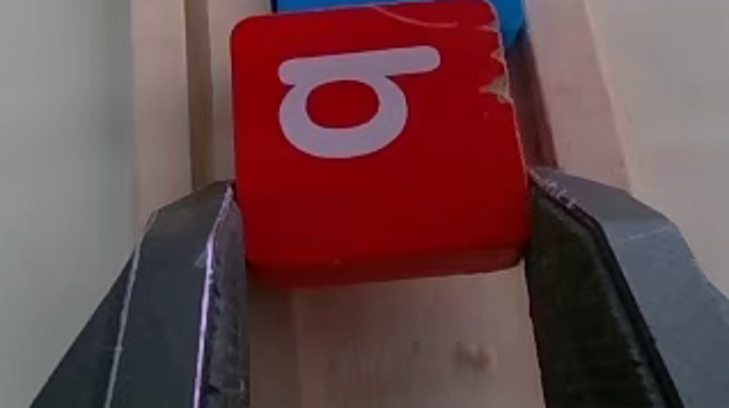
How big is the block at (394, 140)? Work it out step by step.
Real size ≈ 3.0 cm
Edges: (233, 155), (517, 130)
Size in the image = √((517 - 233)² + (155 - 130)²) = 285 px
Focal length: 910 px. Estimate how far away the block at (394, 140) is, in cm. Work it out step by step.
Distance = focal length × real size / size in the image = 910 × 3.0 / 285 = 9.6 cm
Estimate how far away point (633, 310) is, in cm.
6.8
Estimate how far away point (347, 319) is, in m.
0.10
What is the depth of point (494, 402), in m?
0.10
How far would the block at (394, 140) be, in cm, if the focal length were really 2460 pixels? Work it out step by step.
Distance = focal length × real size / size in the image = 2460 × 3.0 / 285 = 25.9 cm
